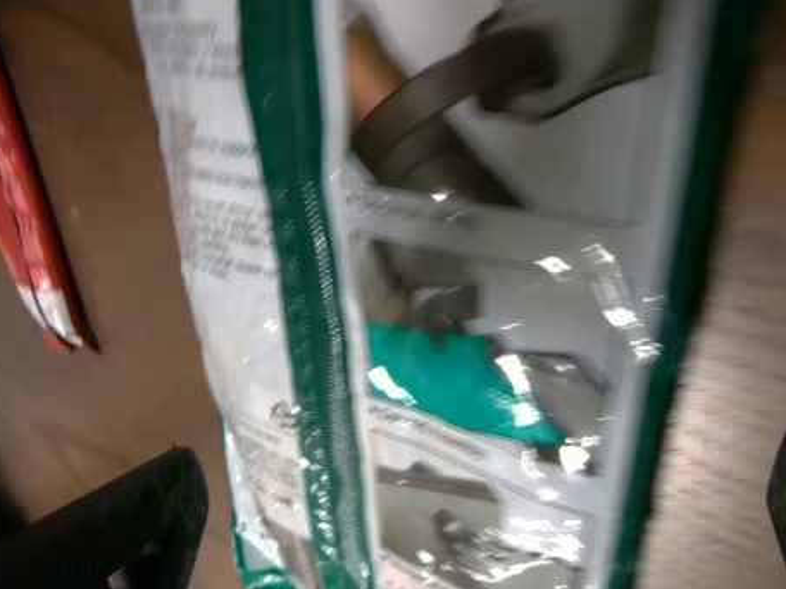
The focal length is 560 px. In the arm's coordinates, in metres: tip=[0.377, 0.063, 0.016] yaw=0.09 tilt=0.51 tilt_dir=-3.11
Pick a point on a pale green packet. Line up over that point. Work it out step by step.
Pale green packet: at (443, 316)
Where the gripper would land: (518, 444)
Gap right in the image: about -0.016 m
Gap up in the image: about 0.025 m
Image right, in the arm's axes = (cos(yaw), sin(yaw)) = (cos(0.09), sin(0.09)) = (0.996, 0.090)
Image up, in the arm's axes = (-sin(yaw), cos(yaw)) = (-0.090, 0.996)
Move = gap right * image right + gap up * image up = -0.016 * (0.996, 0.090) + 0.025 * (-0.090, 0.996) = (-0.018, 0.023) m
Target = tip + move = (0.377, 0.063) + (-0.018, 0.023) = (0.359, 0.086) m
Distance to move = sqrt((-0.018)^2 + 0.023^2) = 0.029 m
Lined up already (within 0.02 m)? 0.029 >= 0.02, so no
